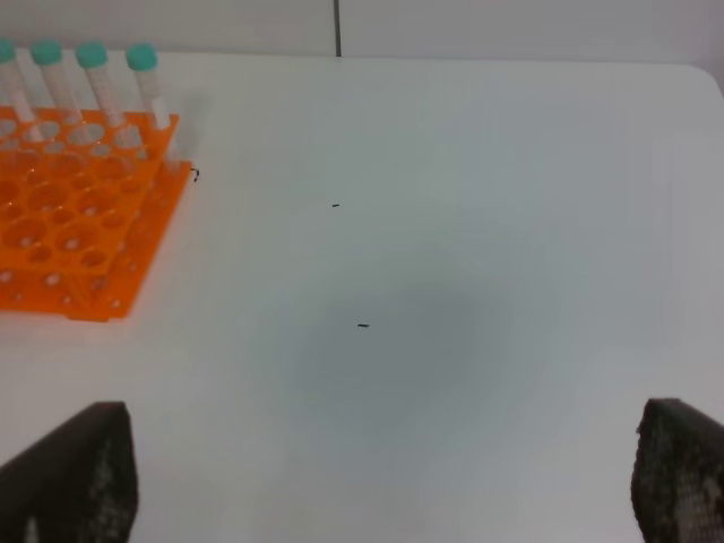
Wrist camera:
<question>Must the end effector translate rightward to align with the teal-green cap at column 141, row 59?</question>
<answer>No</answer>
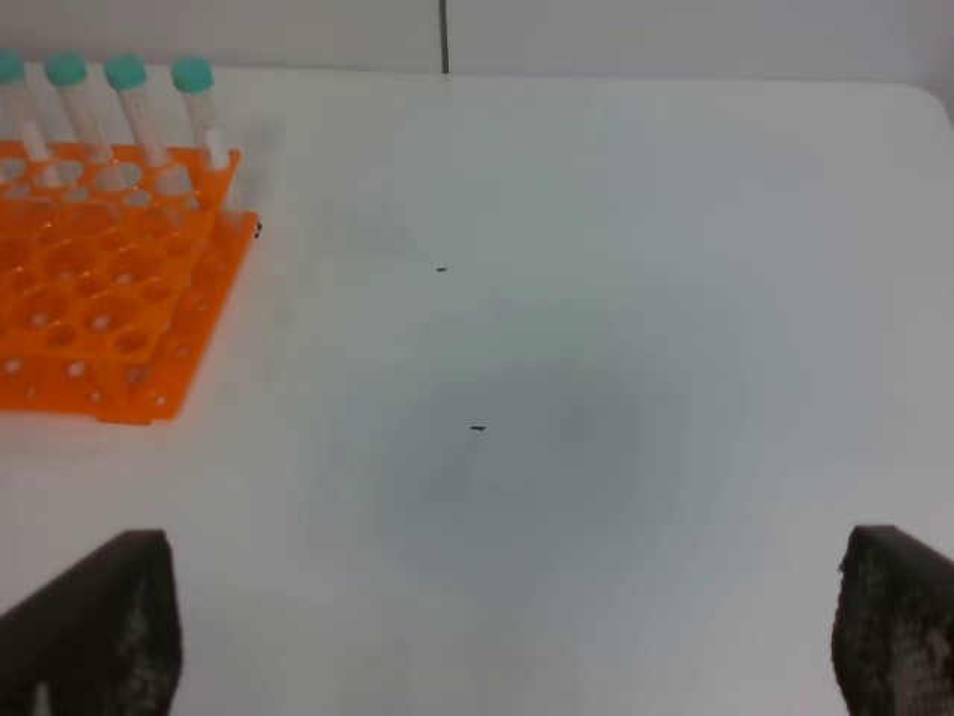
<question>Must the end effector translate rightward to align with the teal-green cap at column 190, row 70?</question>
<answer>No</answer>
